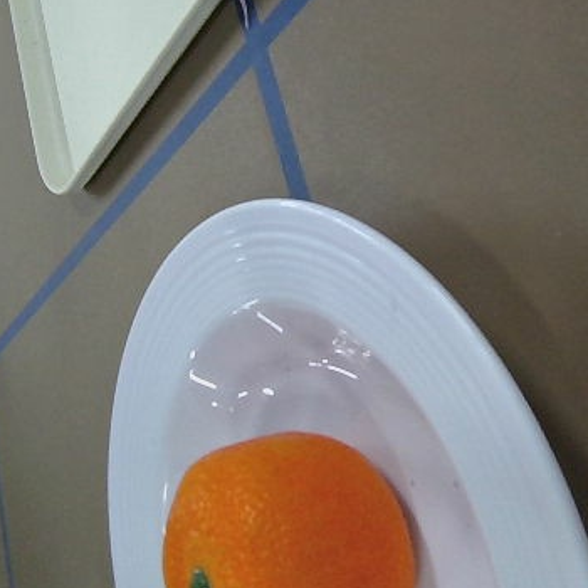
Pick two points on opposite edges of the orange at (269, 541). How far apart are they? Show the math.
Real size ~ 6.9 cm
Edges: (163, 541), (410, 541)
Apparent size = 410 - 163 = 247 px
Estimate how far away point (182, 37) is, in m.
0.311
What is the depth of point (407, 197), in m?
0.230
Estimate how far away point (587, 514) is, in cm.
18.6
